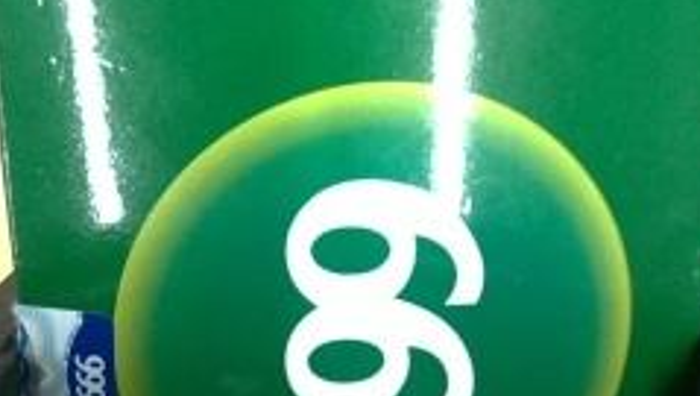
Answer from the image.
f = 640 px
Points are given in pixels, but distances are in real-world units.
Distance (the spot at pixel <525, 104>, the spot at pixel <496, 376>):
2.9 cm
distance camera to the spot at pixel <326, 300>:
6.6 cm
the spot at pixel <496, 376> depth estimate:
7.0 cm
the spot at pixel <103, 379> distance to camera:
6.5 cm
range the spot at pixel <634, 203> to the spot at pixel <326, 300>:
3.3 cm
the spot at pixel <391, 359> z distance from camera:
6.8 cm
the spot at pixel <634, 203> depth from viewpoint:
6.9 cm
